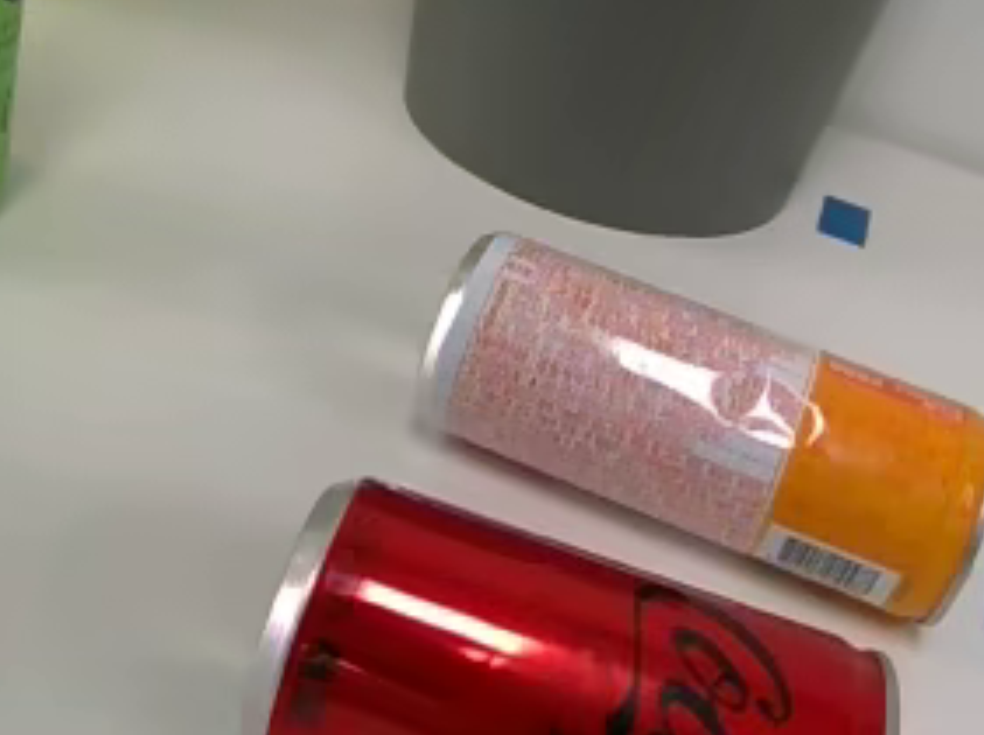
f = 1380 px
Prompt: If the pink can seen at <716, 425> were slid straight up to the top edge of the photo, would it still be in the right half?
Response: yes

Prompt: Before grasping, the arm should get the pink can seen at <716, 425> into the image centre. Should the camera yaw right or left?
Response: right

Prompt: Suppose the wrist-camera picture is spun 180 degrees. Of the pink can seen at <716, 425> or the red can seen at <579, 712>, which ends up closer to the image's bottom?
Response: the pink can

